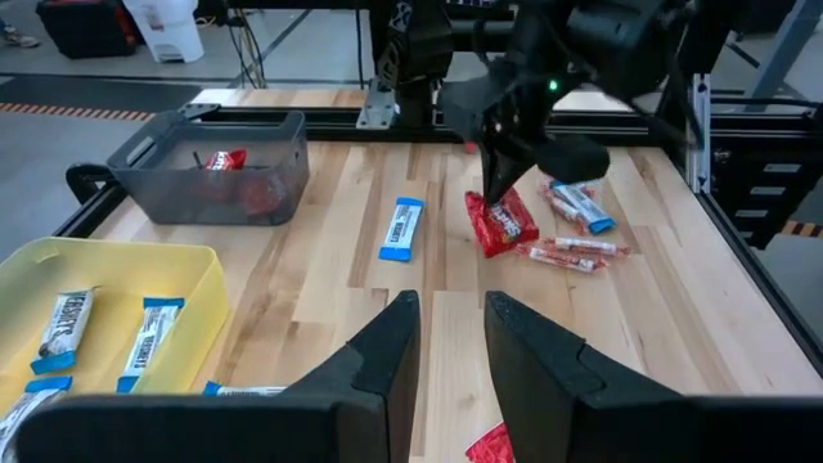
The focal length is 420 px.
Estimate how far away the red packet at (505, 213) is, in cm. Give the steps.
Actual size ≈ 6.0 cm
Endpoints: (473, 226), (523, 206)
Size in pixels = sqrt((523 - 473)^2 + (226 - 206)^2) = 54 px
Depth = focal length * actual size / size in pixels = 420 * 6.0 / 54 = 46.7 cm
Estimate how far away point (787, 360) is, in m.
0.347
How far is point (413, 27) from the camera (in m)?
0.504
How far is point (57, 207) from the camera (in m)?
1.936
